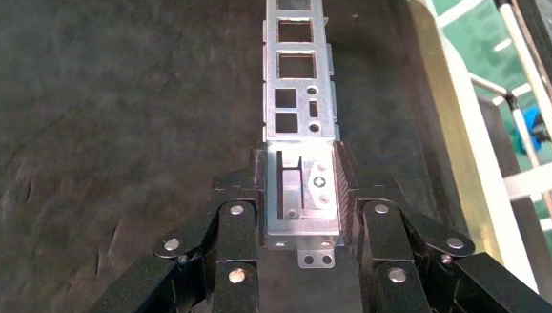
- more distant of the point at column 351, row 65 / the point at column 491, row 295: the point at column 351, row 65
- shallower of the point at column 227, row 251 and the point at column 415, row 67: the point at column 227, row 251
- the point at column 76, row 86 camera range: 0.17 m
